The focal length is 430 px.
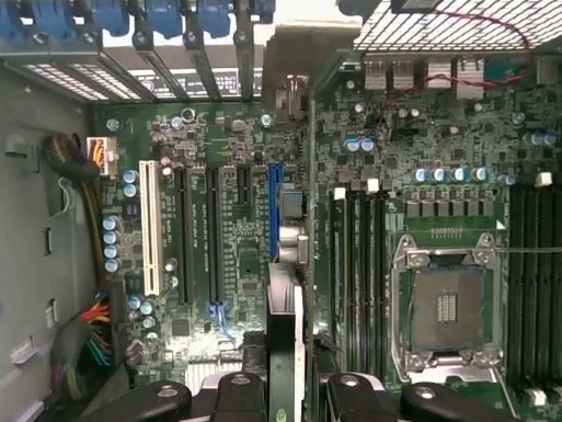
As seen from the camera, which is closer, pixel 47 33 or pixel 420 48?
pixel 47 33

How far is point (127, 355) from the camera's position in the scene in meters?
0.278

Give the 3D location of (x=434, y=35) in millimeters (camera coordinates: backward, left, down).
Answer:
(-218, -77, -88)

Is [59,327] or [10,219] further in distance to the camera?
[59,327]

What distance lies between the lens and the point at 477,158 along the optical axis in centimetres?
29.5

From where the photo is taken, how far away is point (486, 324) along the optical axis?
0.301m

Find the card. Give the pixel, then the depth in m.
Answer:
(285, 384), 0.126 m

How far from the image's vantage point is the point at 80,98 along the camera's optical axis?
254 mm

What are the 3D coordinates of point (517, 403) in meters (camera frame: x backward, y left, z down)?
(-0.306, -0.167, 0.136)

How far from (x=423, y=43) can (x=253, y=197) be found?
13.6cm

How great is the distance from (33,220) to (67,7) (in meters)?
0.105

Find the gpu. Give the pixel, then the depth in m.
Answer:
(285, 344), 0.128 m

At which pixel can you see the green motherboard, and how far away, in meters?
(445, 217), 0.295 meters

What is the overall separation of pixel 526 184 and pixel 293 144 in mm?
158

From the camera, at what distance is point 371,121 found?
10.84 inches

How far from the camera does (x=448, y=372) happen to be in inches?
11.55

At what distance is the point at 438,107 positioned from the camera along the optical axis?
29.0 cm

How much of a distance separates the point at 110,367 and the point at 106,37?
190 millimetres

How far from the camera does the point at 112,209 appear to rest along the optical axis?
11.02 inches
